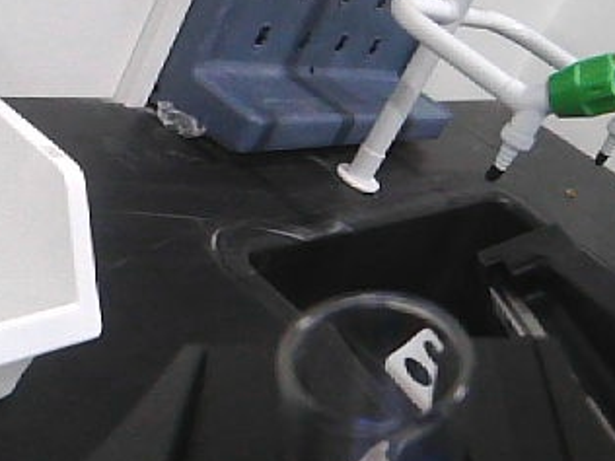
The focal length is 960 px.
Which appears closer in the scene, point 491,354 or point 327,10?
point 491,354

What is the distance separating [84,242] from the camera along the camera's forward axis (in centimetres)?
43.9

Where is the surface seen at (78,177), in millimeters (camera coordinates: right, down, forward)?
(-104, -24, 441)

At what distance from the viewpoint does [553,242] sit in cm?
24.5

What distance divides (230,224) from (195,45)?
17.5cm

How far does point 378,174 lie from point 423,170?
9.3 centimetres

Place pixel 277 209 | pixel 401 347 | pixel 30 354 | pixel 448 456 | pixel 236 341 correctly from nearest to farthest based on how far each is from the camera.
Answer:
pixel 448 456, pixel 401 347, pixel 30 354, pixel 236 341, pixel 277 209

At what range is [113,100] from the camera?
0.809 meters

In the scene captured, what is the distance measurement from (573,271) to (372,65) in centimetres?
84.4

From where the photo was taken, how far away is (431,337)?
0.110 metres

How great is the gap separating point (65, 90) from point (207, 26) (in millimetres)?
126

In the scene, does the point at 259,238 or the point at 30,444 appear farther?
the point at 259,238

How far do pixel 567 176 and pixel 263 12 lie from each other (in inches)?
24.70

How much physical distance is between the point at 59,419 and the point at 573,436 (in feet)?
1.324

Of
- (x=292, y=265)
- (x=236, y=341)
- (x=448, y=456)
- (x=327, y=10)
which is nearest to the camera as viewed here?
(x=448, y=456)

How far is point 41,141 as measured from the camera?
44.7 centimetres

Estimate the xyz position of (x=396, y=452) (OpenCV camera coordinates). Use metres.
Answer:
(0.008, 0.021, 0.093)

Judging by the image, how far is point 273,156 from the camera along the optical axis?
862 mm

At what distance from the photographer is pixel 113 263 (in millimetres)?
607

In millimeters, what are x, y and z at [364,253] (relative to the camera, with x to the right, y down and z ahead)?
(50, 21, 839)

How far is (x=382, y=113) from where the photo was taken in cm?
87.7

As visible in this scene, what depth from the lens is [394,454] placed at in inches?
3.66

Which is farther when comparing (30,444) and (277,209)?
(277,209)
